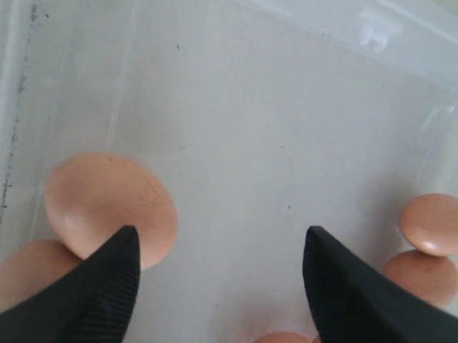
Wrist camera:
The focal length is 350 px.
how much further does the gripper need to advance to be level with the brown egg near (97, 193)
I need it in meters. 0.015
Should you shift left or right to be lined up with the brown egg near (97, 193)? left
